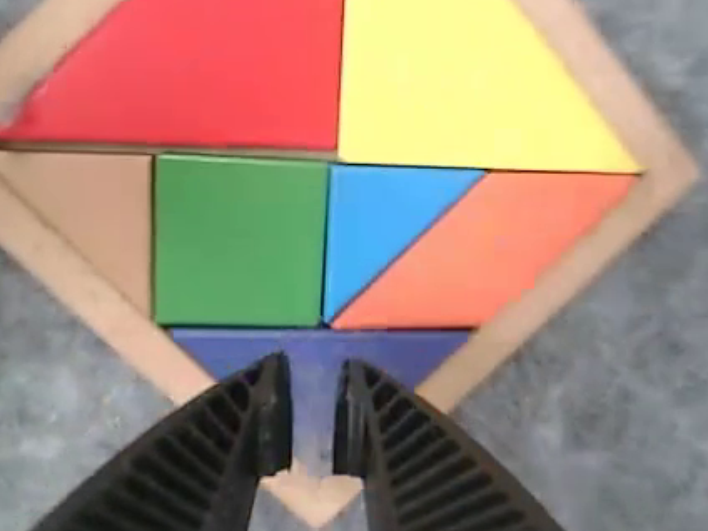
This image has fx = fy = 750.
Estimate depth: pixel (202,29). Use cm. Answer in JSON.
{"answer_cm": 14.8}
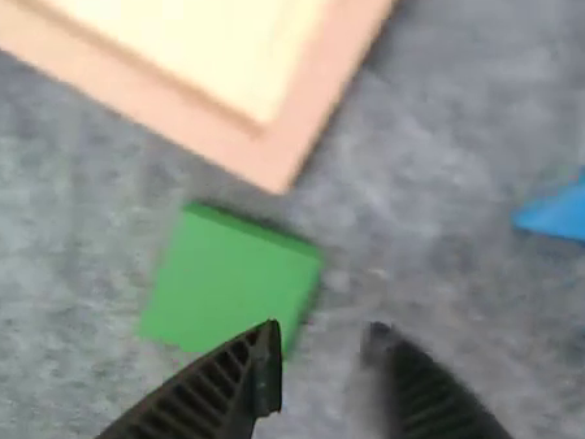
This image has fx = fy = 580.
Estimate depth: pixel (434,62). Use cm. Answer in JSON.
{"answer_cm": 13.2}
